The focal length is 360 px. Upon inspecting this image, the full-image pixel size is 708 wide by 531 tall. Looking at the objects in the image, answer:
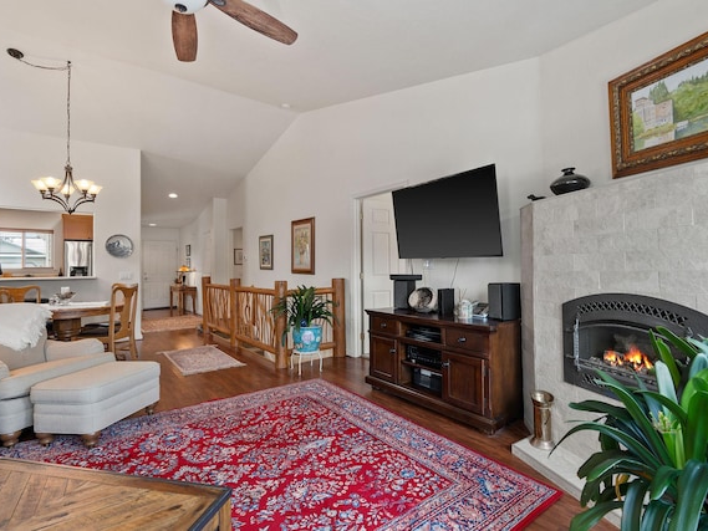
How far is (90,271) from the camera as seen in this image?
5.76 metres

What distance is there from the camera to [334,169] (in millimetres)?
5146

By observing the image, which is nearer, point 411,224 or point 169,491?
point 169,491

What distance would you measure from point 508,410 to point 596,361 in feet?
2.64

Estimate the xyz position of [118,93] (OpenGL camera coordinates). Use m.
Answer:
(-3.08, 2.25, -4.78)

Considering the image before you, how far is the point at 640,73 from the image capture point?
2.25 m

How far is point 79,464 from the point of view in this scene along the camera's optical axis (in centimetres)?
222

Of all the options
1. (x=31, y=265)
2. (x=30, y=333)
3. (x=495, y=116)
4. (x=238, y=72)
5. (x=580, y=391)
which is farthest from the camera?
(x=31, y=265)

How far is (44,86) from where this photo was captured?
4535 mm

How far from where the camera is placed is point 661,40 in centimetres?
218

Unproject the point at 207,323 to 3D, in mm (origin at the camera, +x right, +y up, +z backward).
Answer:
(-2587, -1031, -6410)

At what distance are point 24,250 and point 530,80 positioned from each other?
7.48m

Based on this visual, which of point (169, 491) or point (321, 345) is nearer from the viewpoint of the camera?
point (169, 491)

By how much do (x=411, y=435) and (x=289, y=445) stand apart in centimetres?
83

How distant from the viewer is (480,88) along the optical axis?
3.33 m

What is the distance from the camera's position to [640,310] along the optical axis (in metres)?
1.88

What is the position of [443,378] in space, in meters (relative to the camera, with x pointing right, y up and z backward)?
(0.70, -0.89, -2.82)

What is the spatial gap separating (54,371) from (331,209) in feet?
11.5

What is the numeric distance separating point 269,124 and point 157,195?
3.49m

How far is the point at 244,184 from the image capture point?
25.3ft

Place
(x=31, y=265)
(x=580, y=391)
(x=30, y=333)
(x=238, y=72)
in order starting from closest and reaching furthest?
(x=580, y=391) < (x=30, y=333) < (x=238, y=72) < (x=31, y=265)

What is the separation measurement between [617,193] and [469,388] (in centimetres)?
159

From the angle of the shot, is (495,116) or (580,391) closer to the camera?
(580,391)
